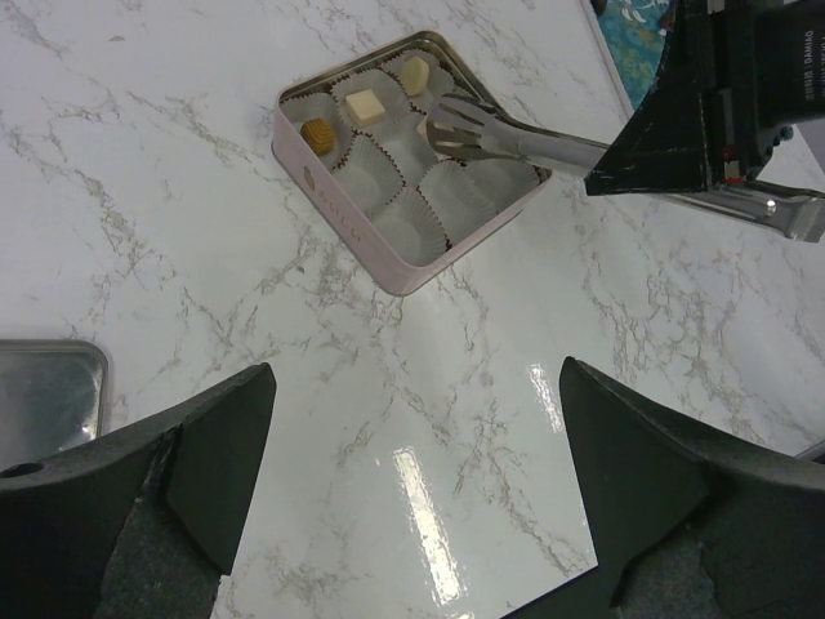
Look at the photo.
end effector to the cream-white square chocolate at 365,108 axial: 0.340m
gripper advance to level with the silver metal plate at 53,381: 0.091m
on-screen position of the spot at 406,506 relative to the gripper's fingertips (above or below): below
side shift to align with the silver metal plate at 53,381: left: 0.235m
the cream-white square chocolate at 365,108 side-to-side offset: left: 0.045m
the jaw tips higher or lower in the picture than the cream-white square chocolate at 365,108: lower
